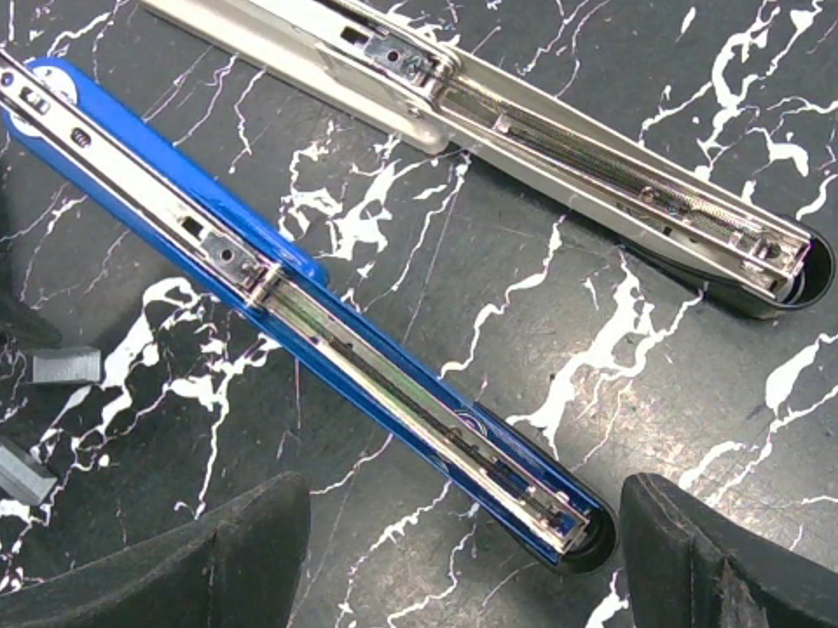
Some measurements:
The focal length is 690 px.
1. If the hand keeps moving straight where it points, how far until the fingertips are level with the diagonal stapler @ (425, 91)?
0.144 m
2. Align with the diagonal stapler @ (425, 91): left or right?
Left
